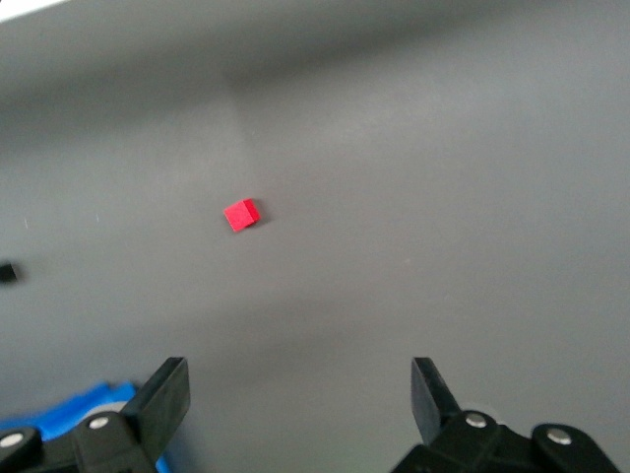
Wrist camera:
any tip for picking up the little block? line the jaws up with opposite faces
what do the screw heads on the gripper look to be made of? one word metal
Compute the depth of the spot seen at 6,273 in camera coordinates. Approx. 63.7 cm.
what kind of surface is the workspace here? plain, smooth grey surface
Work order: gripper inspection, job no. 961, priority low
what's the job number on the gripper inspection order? job no. 961
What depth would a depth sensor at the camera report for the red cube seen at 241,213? Approx. 57.5 cm.
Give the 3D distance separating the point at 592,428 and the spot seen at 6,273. Approx. 100.5 cm.
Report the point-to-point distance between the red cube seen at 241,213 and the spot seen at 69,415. Approx. 42.3 cm.
